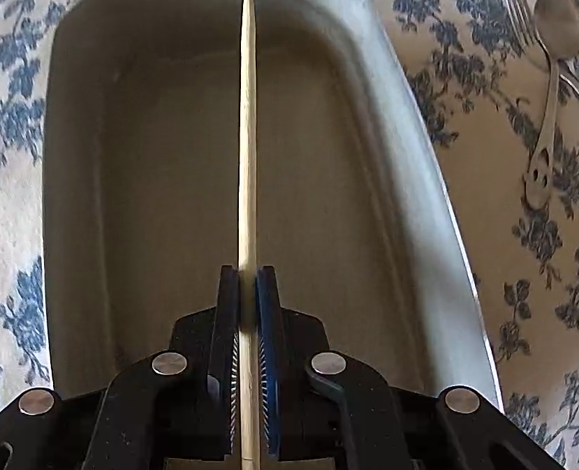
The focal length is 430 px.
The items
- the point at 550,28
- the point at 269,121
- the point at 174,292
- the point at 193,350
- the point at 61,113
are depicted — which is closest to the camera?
the point at 193,350

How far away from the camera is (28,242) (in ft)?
0.52

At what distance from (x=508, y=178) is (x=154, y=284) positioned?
0.17 meters

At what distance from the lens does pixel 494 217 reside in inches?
7.40

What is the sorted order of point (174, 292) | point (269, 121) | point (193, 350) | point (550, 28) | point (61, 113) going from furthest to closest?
point (550, 28) > point (269, 121) > point (174, 292) > point (61, 113) > point (193, 350)

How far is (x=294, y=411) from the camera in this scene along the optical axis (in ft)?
0.25

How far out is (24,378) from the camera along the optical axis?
14.3cm

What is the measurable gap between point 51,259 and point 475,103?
0.680 feet

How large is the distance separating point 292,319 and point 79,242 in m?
0.08

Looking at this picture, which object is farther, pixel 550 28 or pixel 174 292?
pixel 550 28

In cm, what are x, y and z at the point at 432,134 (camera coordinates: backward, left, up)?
(-19.6, -7.0, 4.7)

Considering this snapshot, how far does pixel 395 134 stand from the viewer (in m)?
0.15

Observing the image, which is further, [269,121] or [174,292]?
[269,121]

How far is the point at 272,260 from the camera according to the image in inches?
6.68

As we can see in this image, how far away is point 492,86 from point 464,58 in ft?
0.07

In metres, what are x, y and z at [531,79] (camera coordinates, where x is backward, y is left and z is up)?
(-0.217, -0.149, 0.086)

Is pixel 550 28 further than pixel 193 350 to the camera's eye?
Yes

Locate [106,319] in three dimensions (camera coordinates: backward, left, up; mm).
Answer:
(-152, 69, -34)

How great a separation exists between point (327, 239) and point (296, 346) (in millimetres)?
86

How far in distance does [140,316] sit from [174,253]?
1.13 inches

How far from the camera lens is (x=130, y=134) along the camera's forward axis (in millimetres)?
176

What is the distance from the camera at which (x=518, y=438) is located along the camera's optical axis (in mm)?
62

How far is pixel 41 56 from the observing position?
0.18 m
